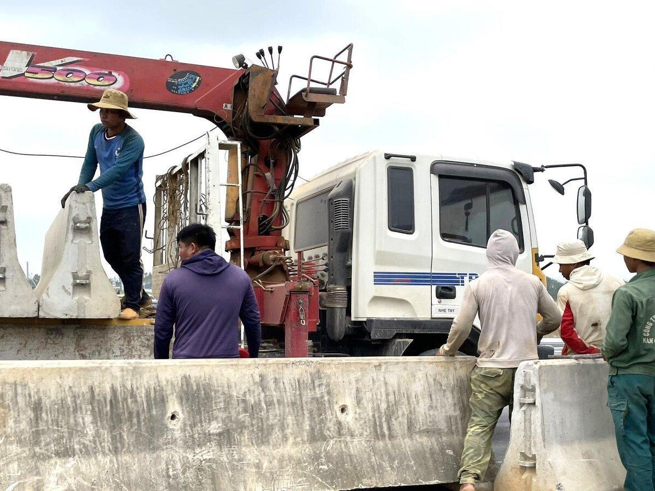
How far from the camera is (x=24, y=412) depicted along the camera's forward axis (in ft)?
13.8

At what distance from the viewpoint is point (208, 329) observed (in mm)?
5081

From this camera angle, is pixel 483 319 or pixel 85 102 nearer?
pixel 483 319

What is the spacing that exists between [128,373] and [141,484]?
0.64 metres

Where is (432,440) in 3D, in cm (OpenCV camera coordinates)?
(71, 133, 531)

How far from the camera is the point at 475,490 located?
16.9 feet

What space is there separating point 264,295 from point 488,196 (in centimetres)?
260

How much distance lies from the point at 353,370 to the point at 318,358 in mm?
245

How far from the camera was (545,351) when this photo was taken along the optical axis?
8.33m

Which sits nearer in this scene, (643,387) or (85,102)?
(643,387)

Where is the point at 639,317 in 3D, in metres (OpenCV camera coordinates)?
(1.97, 0.46, 5.04)

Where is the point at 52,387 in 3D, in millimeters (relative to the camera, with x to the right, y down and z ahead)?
(-1546, 798, 4317)

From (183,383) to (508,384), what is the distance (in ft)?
7.15

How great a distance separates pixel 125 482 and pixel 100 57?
4.81 meters

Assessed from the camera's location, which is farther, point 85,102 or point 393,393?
point 85,102

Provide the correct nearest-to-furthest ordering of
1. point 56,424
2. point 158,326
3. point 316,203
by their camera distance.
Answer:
point 56,424
point 158,326
point 316,203

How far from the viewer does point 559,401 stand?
16.9 feet

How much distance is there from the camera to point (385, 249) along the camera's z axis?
7818 mm

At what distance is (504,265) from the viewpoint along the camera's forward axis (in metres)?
5.50

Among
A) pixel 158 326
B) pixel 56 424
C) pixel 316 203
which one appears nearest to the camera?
pixel 56 424

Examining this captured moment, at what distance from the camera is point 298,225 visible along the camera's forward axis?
31.1 ft

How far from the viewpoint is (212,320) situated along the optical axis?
16.7ft

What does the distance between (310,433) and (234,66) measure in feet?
15.5
